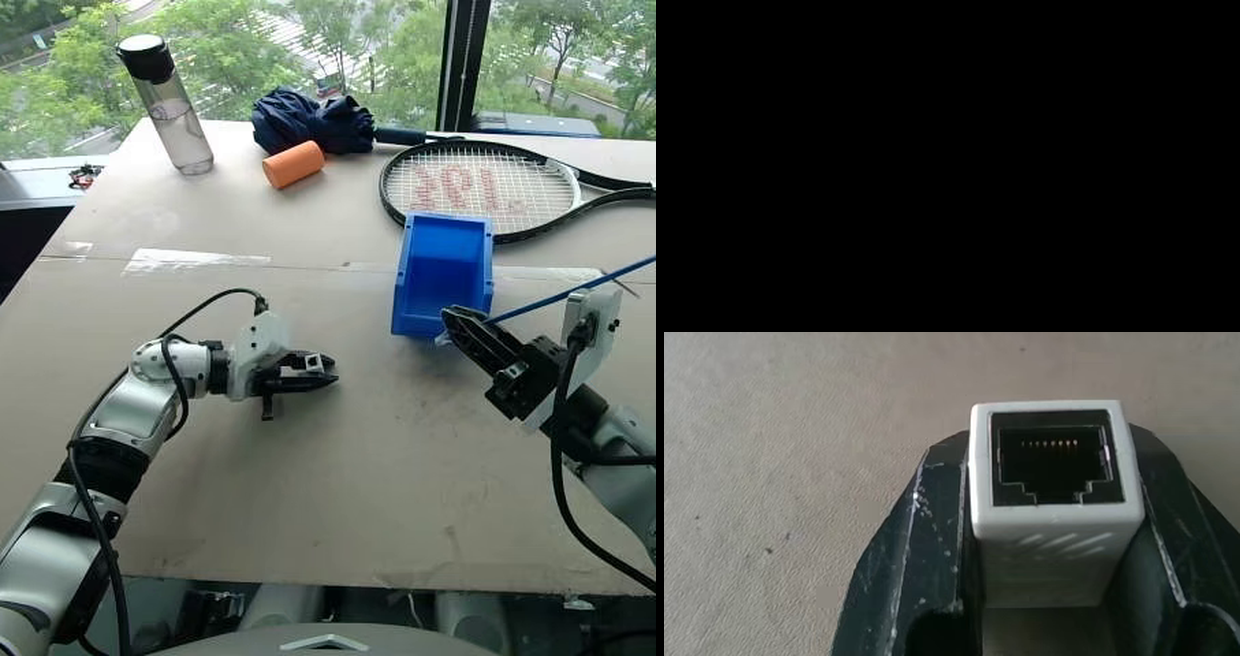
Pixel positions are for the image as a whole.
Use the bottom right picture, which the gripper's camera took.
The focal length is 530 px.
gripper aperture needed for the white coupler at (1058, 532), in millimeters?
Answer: Approximately 21 mm.
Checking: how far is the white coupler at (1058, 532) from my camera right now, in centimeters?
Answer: Around 6.5 cm.
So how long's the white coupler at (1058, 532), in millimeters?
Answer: That's around 31 mm.
